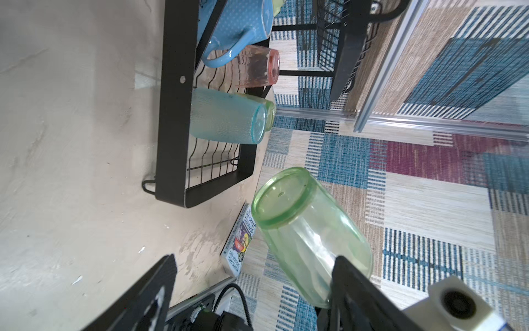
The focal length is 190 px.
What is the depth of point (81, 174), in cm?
19.3
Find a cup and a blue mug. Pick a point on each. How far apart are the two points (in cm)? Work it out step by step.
Cup: pixel (228, 117), depth ≈ 26.6 cm
Blue mug: pixel (243, 28), depth ≈ 24.8 cm
Gap in the image plane ≈ 11.1 cm
Depth gap = 26.6 − 24.8 = 1.8 cm
Straight-line distance = √(gap in the image plane² + depth gap²) = √(11.1² + 1.8²) = 11.2 cm
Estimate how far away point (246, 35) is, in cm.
24.9
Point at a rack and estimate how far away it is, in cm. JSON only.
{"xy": [201, 167], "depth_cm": 38.2}
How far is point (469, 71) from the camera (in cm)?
53.0
